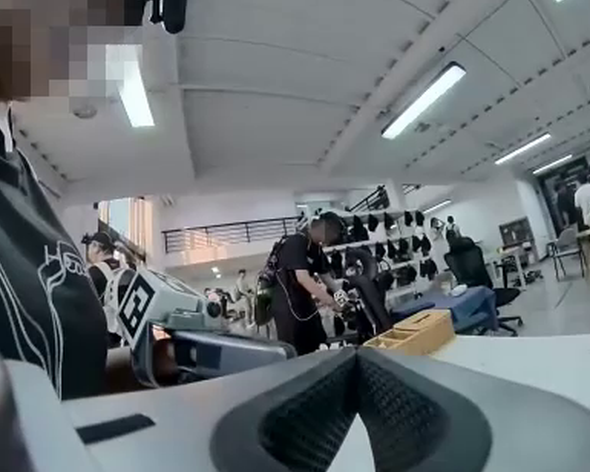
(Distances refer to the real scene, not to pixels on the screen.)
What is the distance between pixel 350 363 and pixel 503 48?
327.3 cm

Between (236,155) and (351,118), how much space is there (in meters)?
1.657

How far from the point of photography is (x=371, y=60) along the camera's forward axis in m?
1.871

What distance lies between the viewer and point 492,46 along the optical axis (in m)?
1.440

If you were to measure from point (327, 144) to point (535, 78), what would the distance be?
3.194 metres

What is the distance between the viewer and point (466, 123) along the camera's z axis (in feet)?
9.179

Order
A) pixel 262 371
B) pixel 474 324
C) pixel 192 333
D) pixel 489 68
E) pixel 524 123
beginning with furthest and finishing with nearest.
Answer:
pixel 524 123 → pixel 489 68 → pixel 474 324 → pixel 192 333 → pixel 262 371

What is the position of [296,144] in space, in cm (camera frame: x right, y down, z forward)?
(-1.3, -129.3, 322.6)

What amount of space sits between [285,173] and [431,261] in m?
2.769

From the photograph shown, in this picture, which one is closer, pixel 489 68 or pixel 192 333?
pixel 192 333

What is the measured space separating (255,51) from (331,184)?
2.457 meters

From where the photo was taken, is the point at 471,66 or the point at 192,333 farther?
the point at 471,66

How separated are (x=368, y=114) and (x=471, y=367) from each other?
2755 mm

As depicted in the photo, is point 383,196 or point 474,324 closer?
point 474,324

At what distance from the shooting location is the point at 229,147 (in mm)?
3072

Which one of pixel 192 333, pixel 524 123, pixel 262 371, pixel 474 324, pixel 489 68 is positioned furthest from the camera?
pixel 524 123

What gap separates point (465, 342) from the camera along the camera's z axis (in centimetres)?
53.5

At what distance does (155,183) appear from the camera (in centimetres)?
318.6

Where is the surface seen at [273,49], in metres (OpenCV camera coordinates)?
(-0.270, -1.589, 1.738)

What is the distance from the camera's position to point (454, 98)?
2301 millimetres

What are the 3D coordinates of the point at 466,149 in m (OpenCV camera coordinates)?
(3.235, -1.747, 3.520)

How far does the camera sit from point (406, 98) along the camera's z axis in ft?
7.386

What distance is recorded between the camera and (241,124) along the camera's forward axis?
2.675m
